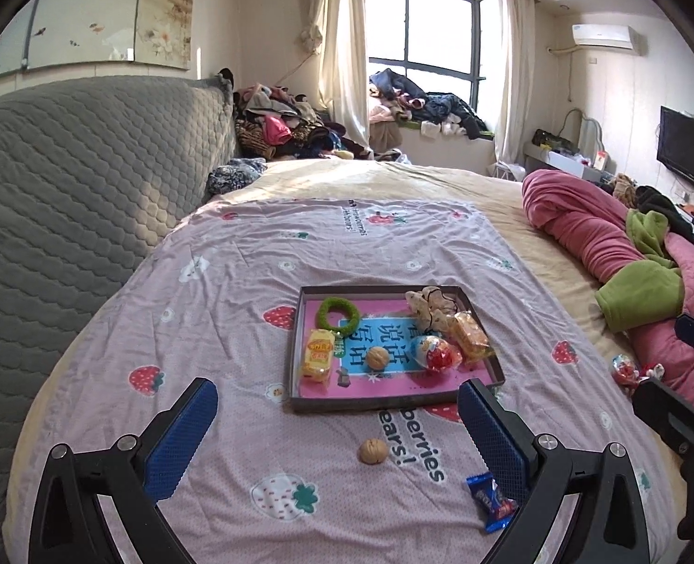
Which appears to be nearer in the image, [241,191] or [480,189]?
[241,191]

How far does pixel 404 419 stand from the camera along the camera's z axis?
0.343 meters

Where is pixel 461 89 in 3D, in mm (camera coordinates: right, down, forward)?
(1414, -2395, 2757)

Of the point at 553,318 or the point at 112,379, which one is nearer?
the point at 112,379

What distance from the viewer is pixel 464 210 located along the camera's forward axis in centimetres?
94.5

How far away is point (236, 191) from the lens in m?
1.109

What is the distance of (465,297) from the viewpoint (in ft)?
1.653

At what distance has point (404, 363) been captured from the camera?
1.362 ft

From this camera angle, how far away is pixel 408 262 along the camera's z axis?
629 mm

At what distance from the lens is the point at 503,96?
83.91 inches

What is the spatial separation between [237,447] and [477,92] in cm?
397.2

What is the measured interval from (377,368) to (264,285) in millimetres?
286

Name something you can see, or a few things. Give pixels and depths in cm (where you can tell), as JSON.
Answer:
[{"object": "shallow dark-rimmed tray", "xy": [297, 346], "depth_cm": 42.3}, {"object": "pale pink strawberry-print sheet", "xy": [232, 276], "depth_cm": 57.4}, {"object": "beige hair scrunchie", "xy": [430, 306], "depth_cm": 46.8}, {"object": "green fuzzy ring", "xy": [337, 313]}]

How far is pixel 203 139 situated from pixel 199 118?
11.8cm

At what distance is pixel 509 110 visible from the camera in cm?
218.2

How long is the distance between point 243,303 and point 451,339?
0.377 metres

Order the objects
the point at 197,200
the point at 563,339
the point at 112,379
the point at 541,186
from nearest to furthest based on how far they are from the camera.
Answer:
1. the point at 112,379
2. the point at 563,339
3. the point at 541,186
4. the point at 197,200

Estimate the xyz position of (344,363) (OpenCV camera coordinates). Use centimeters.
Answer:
(-0.3, 12.1, 41.5)
